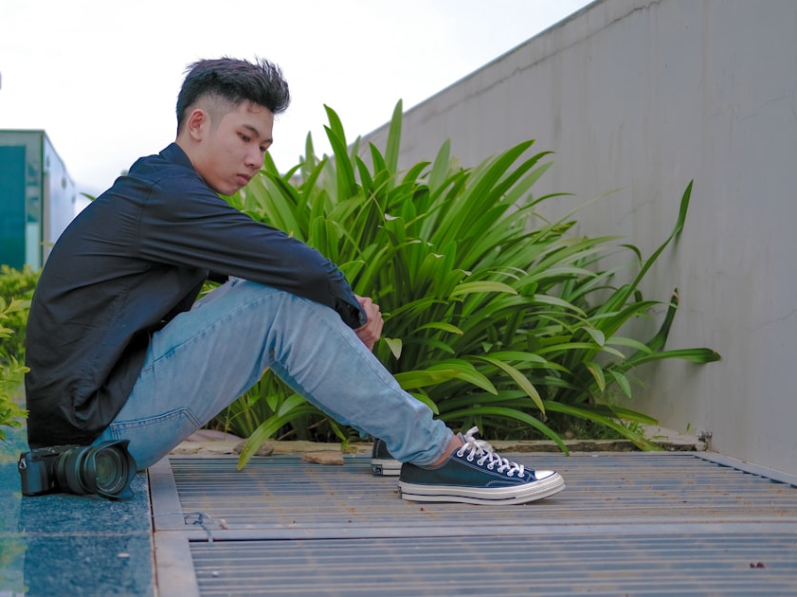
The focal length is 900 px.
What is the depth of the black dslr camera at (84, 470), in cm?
185.3
